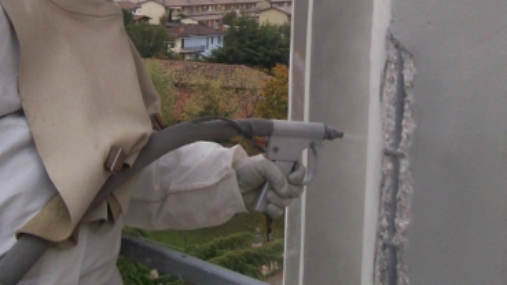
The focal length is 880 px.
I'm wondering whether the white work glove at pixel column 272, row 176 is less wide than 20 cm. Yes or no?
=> Yes.
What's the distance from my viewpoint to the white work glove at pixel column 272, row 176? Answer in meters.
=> Around 1.704 m.
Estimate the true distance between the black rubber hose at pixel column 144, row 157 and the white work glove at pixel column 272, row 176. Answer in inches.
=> Around 11.9 in.
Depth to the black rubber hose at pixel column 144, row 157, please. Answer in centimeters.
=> Around 149.6 cm.
